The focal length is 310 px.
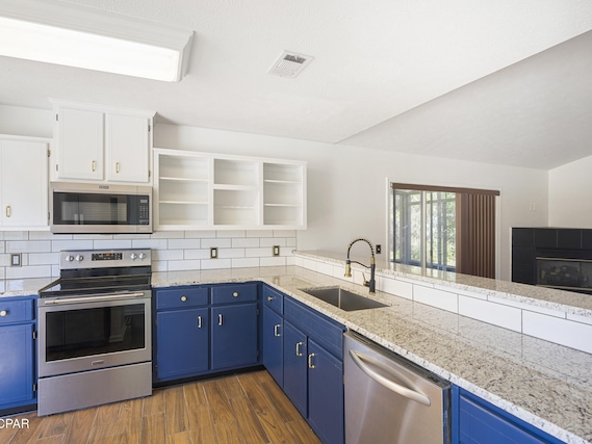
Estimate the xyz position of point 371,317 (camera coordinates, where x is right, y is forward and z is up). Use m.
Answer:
(0.40, 1.67, -0.51)

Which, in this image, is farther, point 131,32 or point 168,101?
point 168,101

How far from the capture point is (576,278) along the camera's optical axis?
15.0 feet

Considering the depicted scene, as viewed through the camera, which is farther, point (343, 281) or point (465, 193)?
point (465, 193)

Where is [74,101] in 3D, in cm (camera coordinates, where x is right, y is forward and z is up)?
(-179, 246, 97)

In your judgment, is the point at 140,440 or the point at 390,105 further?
the point at 390,105

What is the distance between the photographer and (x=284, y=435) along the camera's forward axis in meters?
2.03

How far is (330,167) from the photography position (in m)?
3.88

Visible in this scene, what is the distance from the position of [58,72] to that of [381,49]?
6.79 feet

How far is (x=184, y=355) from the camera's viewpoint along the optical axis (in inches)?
102

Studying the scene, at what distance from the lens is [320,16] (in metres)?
1.54

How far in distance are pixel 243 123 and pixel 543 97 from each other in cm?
298

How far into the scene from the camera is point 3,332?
214 centimetres

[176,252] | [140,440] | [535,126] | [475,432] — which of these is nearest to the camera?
[475,432]

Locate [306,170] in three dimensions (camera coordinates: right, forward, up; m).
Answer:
(0.11, 3.46, 0.58)

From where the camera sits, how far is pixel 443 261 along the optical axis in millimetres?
4843

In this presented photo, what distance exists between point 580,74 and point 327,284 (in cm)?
287

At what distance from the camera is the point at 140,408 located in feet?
7.55

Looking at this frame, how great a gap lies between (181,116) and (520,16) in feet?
8.43

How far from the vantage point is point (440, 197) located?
15.5ft

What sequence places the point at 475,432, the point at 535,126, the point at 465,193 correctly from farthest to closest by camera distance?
the point at 465,193 → the point at 535,126 → the point at 475,432

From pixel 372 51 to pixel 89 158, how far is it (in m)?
2.31

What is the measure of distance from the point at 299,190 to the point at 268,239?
0.65 meters
